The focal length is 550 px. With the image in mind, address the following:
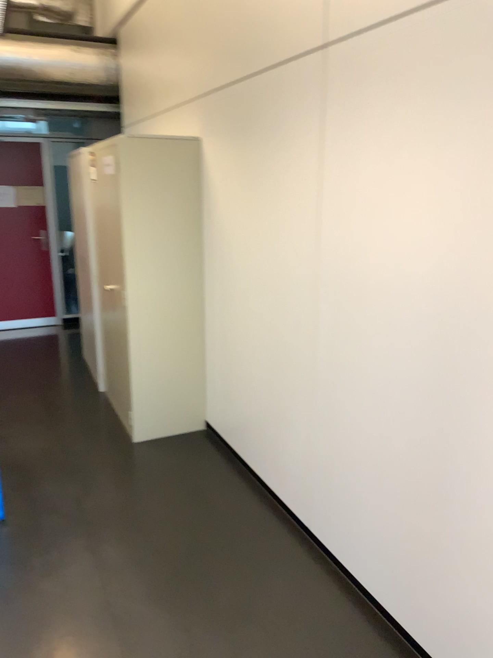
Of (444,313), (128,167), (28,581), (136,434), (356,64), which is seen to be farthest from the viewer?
(136,434)

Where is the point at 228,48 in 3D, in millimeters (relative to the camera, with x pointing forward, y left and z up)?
(2725, 84, 1356)

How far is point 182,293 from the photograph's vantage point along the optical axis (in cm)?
353

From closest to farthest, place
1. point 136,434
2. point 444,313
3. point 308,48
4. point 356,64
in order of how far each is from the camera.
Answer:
point 444,313 < point 356,64 < point 308,48 < point 136,434

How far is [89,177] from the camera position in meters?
3.66

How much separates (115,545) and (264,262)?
4.85 ft

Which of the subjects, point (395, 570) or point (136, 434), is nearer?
point (395, 570)

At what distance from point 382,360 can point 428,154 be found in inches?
27.4

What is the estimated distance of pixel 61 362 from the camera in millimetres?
4938

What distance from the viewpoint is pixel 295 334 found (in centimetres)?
243

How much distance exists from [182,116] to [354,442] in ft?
7.53

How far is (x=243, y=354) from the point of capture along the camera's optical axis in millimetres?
2951

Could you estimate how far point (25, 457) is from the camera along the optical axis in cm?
331

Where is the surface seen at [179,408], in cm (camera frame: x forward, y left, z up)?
(372, 45, -59)

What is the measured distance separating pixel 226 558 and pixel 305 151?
5.83 ft

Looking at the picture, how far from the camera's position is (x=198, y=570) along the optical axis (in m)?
2.36

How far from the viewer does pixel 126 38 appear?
14.8 ft

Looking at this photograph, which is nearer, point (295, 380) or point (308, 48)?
point (308, 48)

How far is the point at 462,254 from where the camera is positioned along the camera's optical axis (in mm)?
1516

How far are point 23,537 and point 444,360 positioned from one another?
6.83 feet

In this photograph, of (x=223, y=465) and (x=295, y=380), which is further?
(x=223, y=465)

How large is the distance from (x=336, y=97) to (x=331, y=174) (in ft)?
0.88

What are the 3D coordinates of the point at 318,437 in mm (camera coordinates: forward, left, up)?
(2350, -313, -494)
